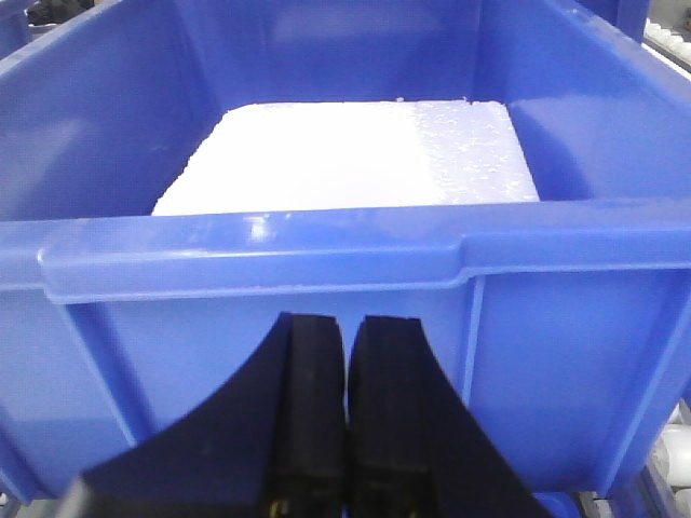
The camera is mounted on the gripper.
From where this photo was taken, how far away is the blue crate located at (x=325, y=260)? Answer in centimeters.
12.3 centimeters.

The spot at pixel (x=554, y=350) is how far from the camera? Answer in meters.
0.196 meters.

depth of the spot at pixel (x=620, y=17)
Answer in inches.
21.4 inches.

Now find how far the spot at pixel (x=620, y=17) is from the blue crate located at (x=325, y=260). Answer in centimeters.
55.8 centimeters.

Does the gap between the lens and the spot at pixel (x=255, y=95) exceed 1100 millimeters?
No.

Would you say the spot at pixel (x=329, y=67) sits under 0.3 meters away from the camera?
No.

